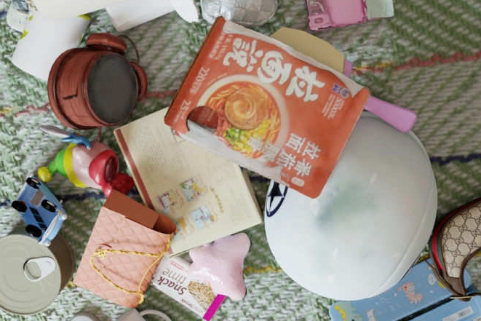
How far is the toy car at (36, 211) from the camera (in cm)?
98.7
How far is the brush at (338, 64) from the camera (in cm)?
89.5
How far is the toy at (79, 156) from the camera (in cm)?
98.3
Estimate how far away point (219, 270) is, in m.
0.978
